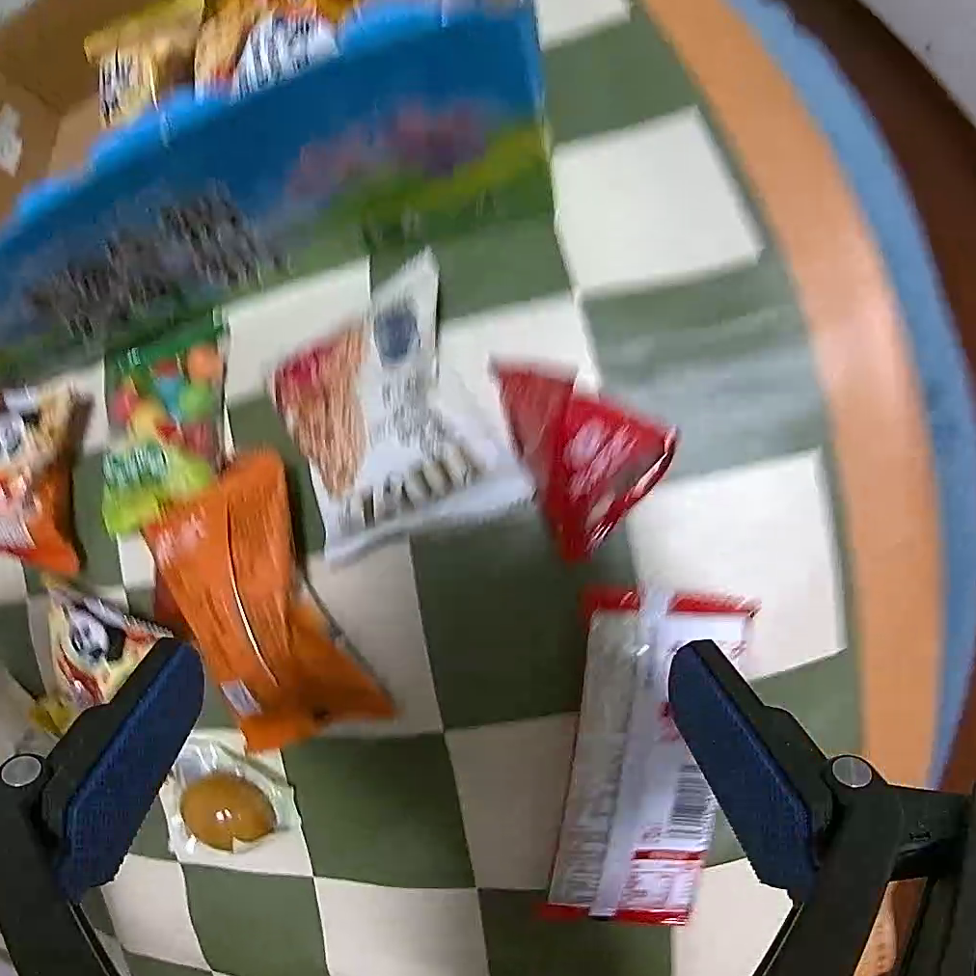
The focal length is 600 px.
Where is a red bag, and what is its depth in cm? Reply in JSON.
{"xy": [593, 449], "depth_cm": 18.8}
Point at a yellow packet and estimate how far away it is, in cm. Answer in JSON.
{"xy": [140, 54], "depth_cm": 25.4}
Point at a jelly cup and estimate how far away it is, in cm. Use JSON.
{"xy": [227, 807], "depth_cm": 22.6}
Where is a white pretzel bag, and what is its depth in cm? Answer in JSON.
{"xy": [400, 411], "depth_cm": 20.2}
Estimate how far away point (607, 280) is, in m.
0.21
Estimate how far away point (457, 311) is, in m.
0.23
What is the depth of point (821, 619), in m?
0.18
